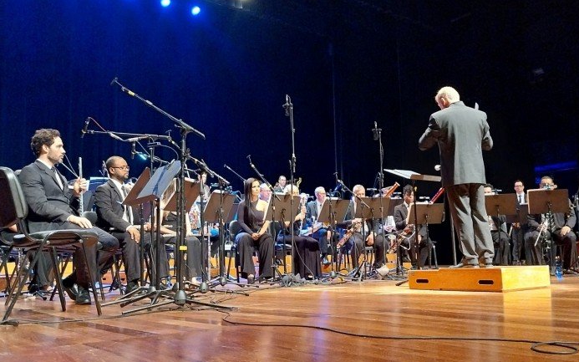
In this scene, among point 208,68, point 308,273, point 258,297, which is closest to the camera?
point 258,297

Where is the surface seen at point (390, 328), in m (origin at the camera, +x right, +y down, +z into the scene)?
(0.39, 0.57, 2.11)

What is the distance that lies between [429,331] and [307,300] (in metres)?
1.76

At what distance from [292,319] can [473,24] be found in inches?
390

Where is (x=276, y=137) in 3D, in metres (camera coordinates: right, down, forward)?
(-0.28, -0.91, 11.34)

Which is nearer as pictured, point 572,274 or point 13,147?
point 572,274

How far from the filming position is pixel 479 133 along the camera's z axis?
4471 millimetres

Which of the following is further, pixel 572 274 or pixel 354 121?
pixel 354 121

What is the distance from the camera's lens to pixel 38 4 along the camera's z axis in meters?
8.49

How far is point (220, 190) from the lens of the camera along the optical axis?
512 cm

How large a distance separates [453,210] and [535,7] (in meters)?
7.63

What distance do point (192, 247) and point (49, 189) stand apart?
1912mm

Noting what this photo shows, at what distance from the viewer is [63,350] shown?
1.84 meters

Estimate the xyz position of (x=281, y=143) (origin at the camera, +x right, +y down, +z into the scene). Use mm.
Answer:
(-159, -789, 11414)

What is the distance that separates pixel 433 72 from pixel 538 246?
4.84 m

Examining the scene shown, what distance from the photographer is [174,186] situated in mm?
4972

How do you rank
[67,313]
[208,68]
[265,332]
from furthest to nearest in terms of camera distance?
[208,68] > [67,313] > [265,332]

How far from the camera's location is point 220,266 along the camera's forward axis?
5227 millimetres

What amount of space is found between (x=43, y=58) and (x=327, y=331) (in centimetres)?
793

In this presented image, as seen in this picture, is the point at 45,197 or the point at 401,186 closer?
the point at 45,197

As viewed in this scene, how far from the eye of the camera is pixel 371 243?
735 centimetres

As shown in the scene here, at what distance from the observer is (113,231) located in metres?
4.78

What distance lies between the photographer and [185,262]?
17.9 ft
